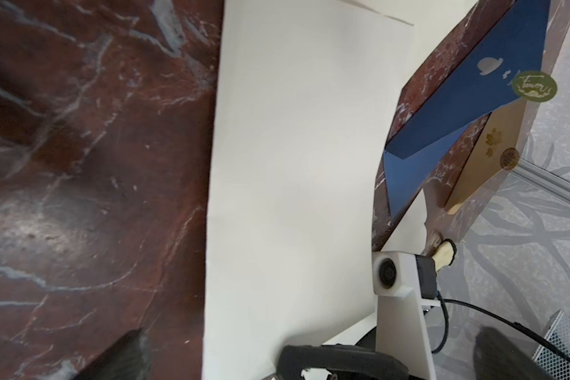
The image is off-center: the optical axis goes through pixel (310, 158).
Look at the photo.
Input: Output the position of the navy envelope minus the position of the fingertips, along camera axes x right, y down, z forward, in meters.
Output: 0.129, -0.101, 0.159
